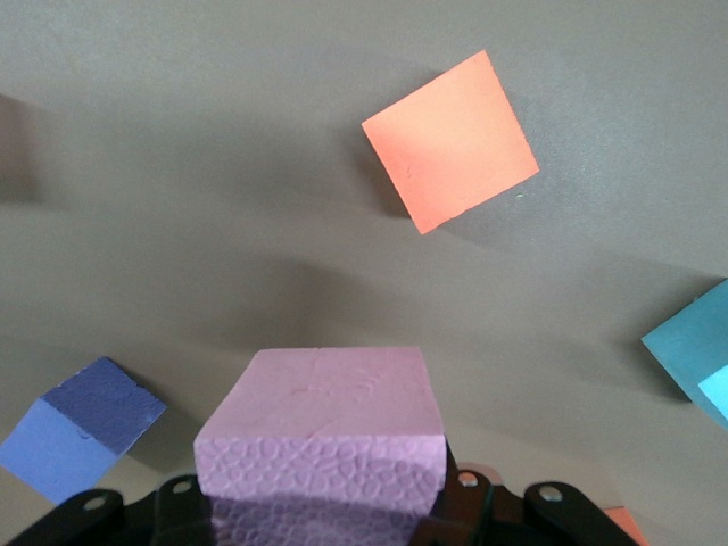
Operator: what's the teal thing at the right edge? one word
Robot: block
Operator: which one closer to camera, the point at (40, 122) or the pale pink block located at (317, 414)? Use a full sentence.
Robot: The nearer to the camera, of the point at (40, 122) and the pale pink block located at (317, 414), is the pale pink block located at (317, 414).
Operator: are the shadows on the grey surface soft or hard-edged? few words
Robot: mostly soft, blurry edges
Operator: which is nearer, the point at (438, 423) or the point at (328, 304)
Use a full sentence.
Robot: Of the point at (438, 423) and the point at (328, 304), the shallower in depth is the point at (438, 423).
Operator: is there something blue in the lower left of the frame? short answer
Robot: yes, lower left
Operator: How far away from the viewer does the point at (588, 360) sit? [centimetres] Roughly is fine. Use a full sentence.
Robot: From where the picture was taken, the point at (588, 360) is about 28 cm away.
